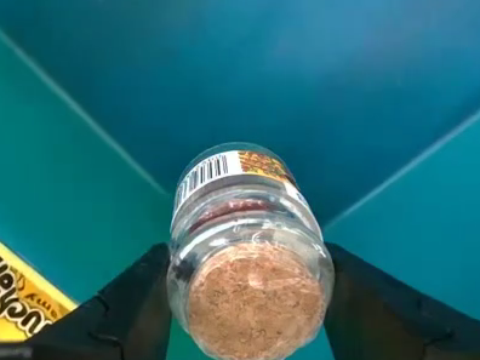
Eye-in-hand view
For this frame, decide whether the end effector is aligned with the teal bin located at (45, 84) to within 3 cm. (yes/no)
no
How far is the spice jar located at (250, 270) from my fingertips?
1.1 in
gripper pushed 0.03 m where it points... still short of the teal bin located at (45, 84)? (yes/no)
yes
